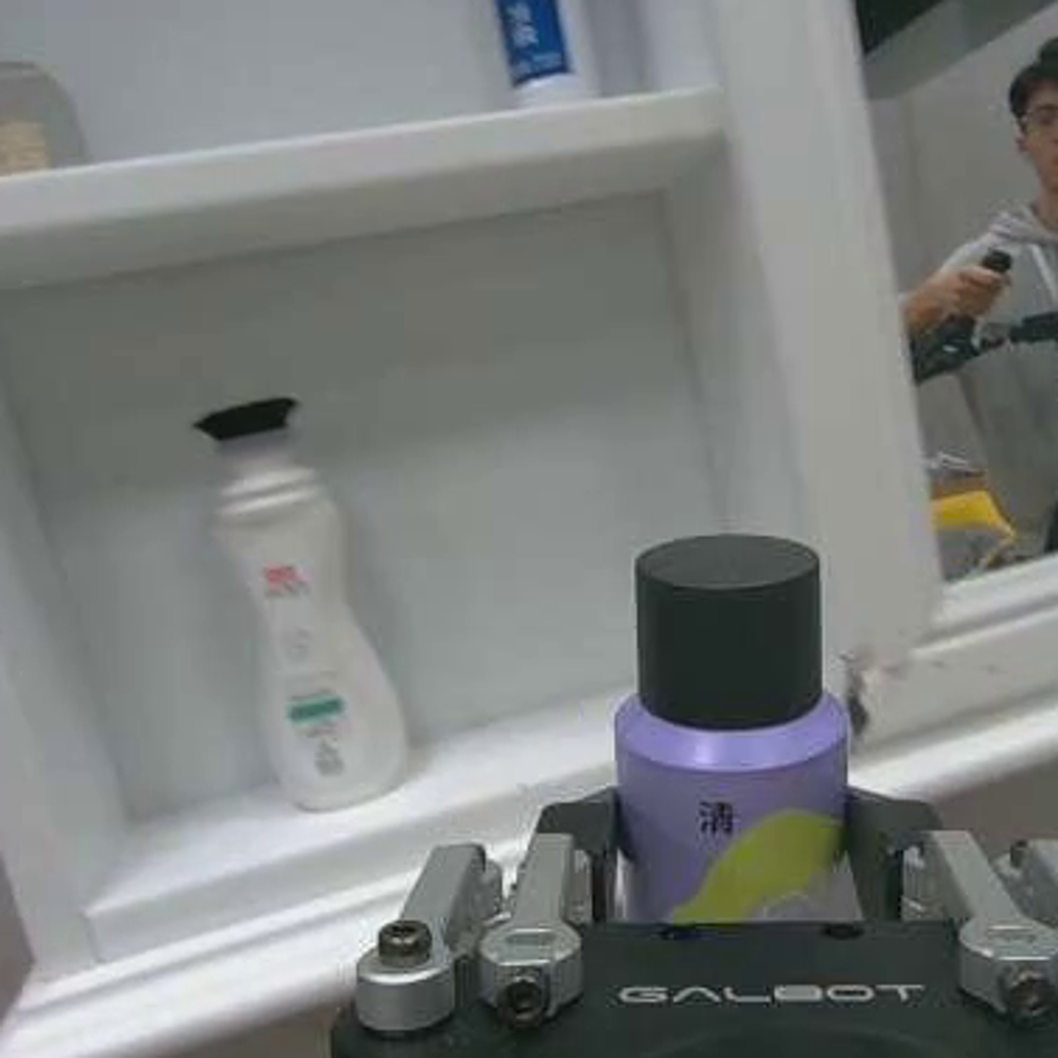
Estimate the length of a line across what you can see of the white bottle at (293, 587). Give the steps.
True span ≈ 14.4 cm
Edge pixels: (241, 405), (354, 801)
Apparent span = sqrt((354 - 241)^2 + (801 - 405)^2) = 412 px
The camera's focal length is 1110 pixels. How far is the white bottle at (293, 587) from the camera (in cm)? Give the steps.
Distance = focal length * true span / apparent span = 1110 * 14.4 / 412 = 38.8 cm
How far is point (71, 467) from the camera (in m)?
0.41
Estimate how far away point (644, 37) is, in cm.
41.9
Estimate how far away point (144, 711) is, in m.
0.42
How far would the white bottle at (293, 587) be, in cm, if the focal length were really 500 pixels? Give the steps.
Distance = focal length * true span / apparent span = 500 * 14.4 / 412 = 17.5 cm
